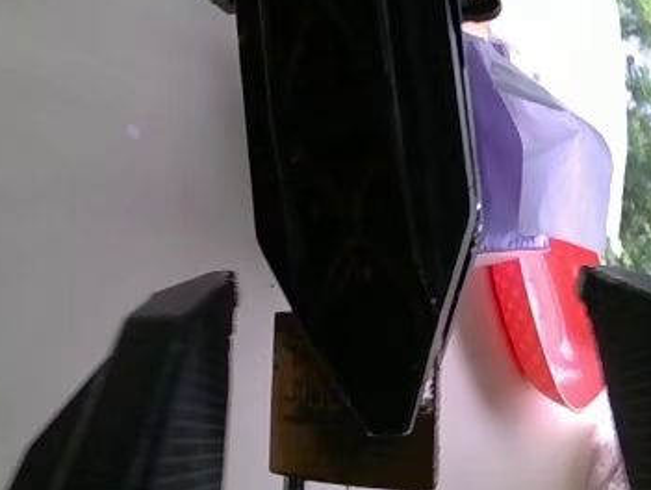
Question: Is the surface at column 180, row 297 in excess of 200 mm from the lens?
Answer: Nope.

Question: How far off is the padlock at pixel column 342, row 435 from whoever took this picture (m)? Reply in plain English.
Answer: The estimated depth of the padlock at pixel column 342, row 435 from the camera is 0.106 m.

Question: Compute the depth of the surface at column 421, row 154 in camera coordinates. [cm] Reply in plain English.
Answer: In camera coordinates, the surface at column 421, row 154 has a depth of 9.3 cm.

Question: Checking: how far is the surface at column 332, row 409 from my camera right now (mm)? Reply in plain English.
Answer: Along the camera's viewing axis, the surface at column 332, row 409 is 106 mm out.

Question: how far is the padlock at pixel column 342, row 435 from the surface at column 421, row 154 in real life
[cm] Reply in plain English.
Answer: Between the surface at column 421, row 154 and the padlock at pixel column 342, row 435, the distance is 4.2 cm.

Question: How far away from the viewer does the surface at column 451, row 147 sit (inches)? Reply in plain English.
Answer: Measured from the camera, the surface at column 451, row 147 is 3.6 in away.

